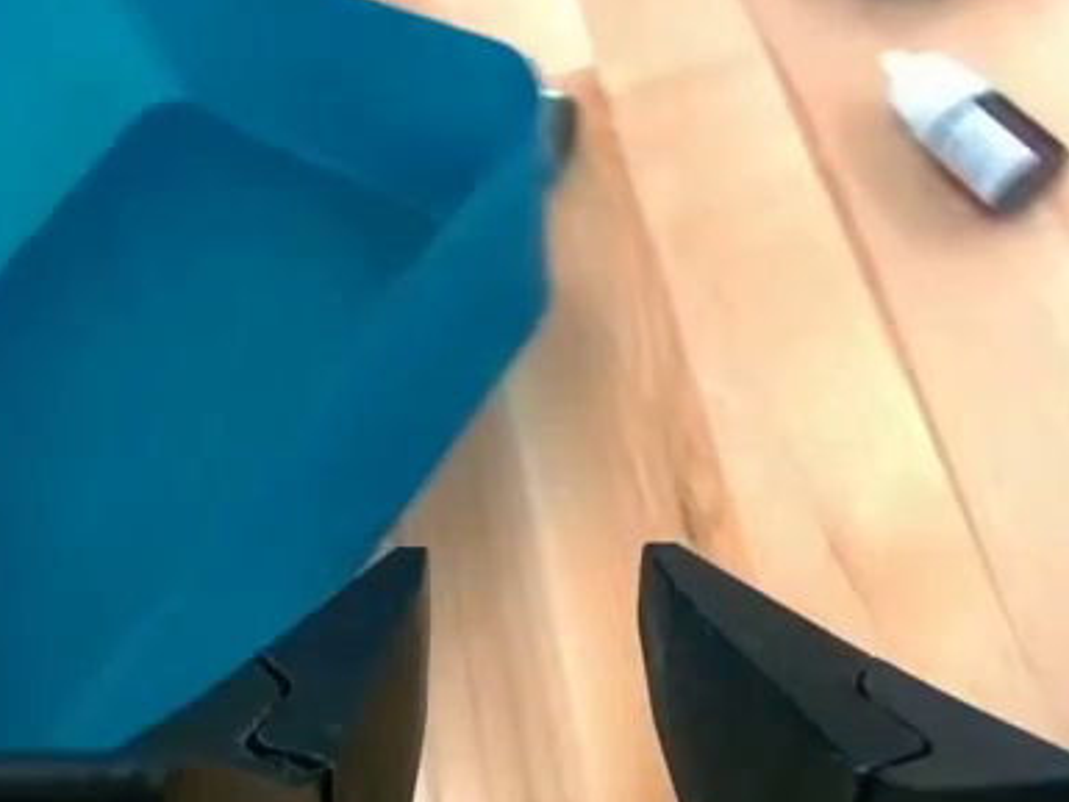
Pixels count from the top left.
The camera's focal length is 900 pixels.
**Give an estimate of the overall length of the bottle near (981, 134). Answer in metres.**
~0.05 m

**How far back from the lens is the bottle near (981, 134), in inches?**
~8 in

